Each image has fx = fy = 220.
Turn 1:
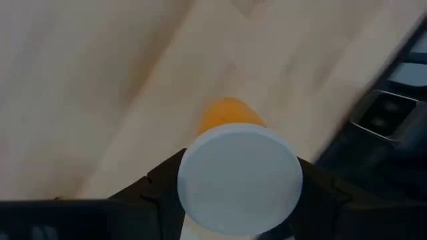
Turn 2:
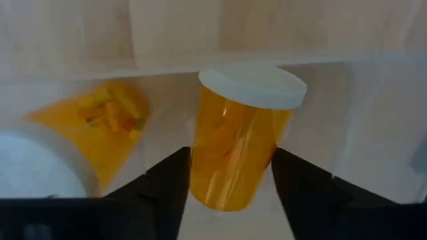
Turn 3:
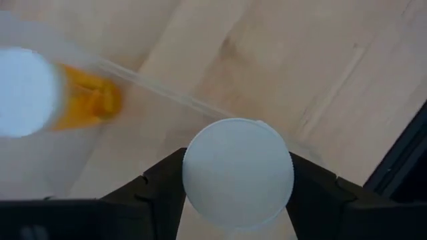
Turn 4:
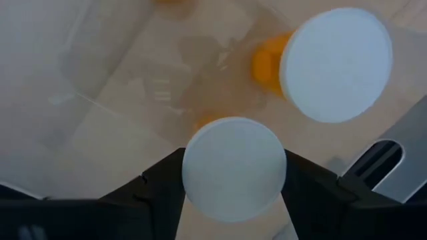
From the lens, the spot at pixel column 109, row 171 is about 6.6 in away.
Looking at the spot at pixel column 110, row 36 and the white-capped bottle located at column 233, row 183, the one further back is the spot at pixel column 110, row 36.
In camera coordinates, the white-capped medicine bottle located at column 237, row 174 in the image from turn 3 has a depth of 3.2 in.
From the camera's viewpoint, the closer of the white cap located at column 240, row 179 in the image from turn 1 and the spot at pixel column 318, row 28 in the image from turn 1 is the white cap located at column 240, row 179 in the image from turn 1.
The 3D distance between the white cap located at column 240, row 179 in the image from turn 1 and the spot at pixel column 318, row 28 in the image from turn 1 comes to 6.6 in.
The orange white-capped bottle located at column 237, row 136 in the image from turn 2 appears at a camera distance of 3.5 in.
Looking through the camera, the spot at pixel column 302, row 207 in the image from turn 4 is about 3.1 in away.
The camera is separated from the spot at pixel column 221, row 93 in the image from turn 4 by 6.1 in.
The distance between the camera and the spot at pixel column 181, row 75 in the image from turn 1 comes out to 6.2 in.
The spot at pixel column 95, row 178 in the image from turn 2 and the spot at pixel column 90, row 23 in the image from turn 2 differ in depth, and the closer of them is the spot at pixel column 95, row 178 in the image from turn 2.
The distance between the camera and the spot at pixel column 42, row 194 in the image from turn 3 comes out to 7.1 in.
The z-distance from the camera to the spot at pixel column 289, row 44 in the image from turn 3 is 6.3 in.
